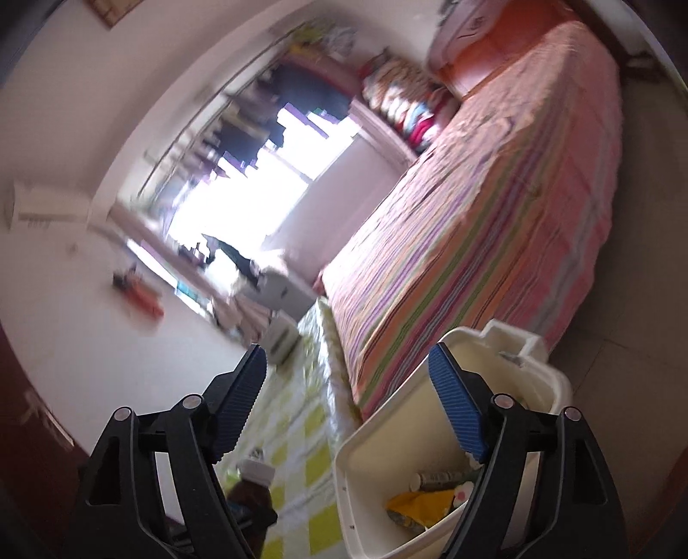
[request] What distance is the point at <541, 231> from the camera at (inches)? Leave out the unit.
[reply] 15.8
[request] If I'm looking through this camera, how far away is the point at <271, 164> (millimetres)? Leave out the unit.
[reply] 2722
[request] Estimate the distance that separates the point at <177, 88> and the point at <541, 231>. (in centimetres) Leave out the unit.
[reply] 279.2
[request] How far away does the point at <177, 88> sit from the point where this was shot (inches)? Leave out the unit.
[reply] 61.0
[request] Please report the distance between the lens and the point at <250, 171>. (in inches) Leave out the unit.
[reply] 96.1
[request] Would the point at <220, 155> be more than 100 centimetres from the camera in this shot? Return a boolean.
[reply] True
